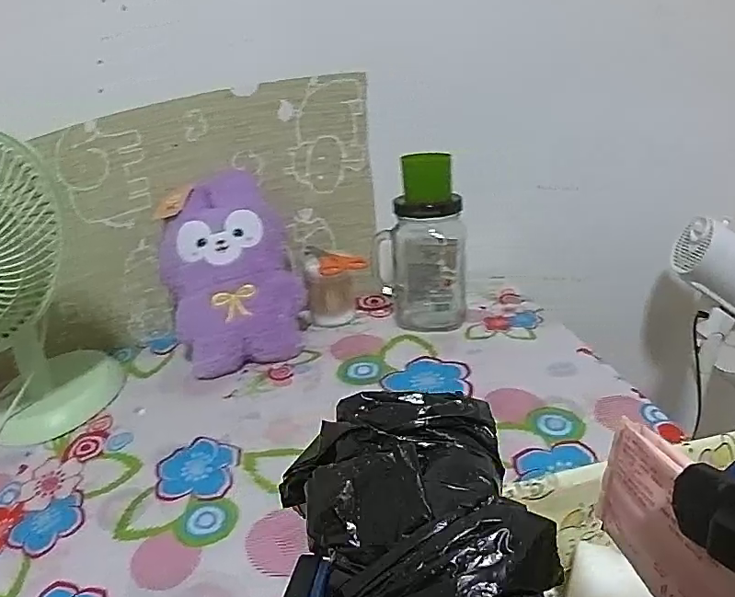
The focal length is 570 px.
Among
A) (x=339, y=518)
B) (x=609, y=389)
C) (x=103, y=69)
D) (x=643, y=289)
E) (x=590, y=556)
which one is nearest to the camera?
(x=339, y=518)

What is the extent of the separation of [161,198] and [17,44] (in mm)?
278

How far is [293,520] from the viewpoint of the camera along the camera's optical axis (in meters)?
0.367

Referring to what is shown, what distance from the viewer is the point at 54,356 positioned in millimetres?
664

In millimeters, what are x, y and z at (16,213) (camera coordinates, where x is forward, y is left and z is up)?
(407, 292, 87)

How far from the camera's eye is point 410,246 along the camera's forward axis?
1.938 feet

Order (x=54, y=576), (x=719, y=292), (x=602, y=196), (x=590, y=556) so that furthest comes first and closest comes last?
1. (x=602, y=196)
2. (x=719, y=292)
3. (x=54, y=576)
4. (x=590, y=556)

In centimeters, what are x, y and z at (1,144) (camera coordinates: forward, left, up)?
(38.8, 30.0, 14.5)

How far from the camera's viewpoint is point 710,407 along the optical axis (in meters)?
0.997

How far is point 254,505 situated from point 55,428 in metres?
0.266

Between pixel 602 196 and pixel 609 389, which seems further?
pixel 602 196

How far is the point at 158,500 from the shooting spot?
1.311 feet

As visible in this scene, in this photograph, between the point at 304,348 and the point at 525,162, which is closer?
the point at 304,348

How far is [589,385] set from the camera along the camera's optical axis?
48.7 cm

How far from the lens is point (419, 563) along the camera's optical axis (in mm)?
96

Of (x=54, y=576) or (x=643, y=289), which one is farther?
(x=643, y=289)

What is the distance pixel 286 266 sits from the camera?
60.9cm

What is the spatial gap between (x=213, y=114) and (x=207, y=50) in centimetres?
7.9

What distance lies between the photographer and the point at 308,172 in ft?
2.208

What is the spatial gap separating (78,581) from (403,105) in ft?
1.975

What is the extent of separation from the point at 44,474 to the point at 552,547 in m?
0.497

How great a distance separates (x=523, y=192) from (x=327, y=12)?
0.350 metres

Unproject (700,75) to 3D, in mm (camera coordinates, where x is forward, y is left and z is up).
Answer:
(729, -496, 379)
